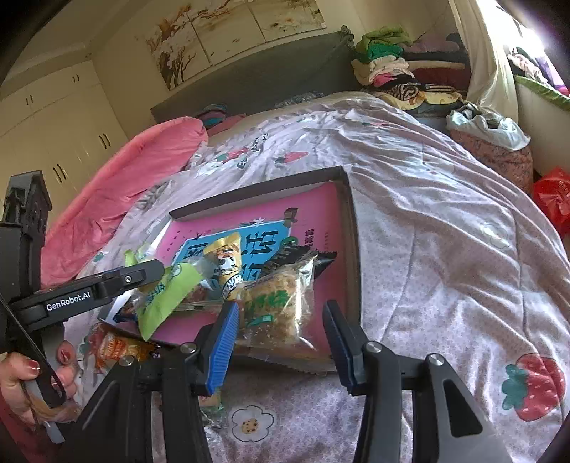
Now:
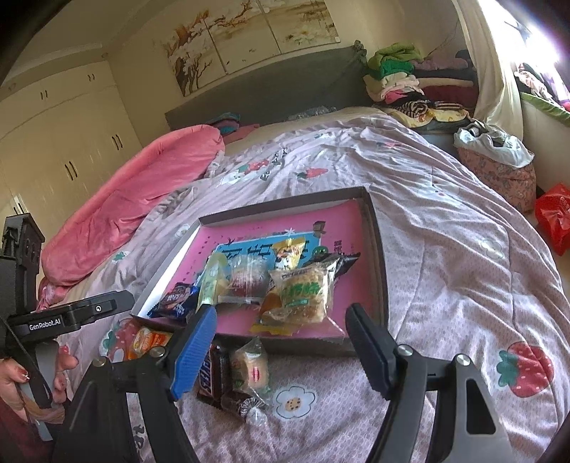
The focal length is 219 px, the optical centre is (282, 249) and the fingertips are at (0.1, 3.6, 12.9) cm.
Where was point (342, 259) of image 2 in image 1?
[317, 258]
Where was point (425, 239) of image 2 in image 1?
[416, 225]
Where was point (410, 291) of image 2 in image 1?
[396, 291]
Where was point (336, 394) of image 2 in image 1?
[299, 419]
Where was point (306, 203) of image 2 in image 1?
[279, 188]
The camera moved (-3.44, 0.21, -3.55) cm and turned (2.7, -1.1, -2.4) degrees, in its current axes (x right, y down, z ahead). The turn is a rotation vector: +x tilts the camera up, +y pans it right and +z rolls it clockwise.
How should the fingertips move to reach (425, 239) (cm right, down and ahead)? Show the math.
Match in image 1: (416, 225)
Lens distortion: too large to triangulate
Depth by eye: about 21.4 cm
Right of the camera: about 16.5 cm
Down from the camera: about -1.1 cm
Offset = (right, down, depth) - fingertips = (16.5, -1.1, 21.4) - (0.1, 3.6, 12.9) = (16.4, -4.7, 8.5) cm
If I closed now, would that point be between the fingertips? no
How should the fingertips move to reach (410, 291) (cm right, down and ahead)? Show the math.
Match in image 1: (396, 291)
Lens distortion: too large to triangulate
Depth by eye: about 18.4 cm
Right of the camera: about 12.5 cm
Down from the camera: about 4.2 cm
Offset = (right, down, depth) - fingertips = (12.5, 4.2, 18.4) - (0.1, 3.6, 12.9) = (12.4, 0.6, 5.5) cm
If I closed now, would that point be between the fingertips? no
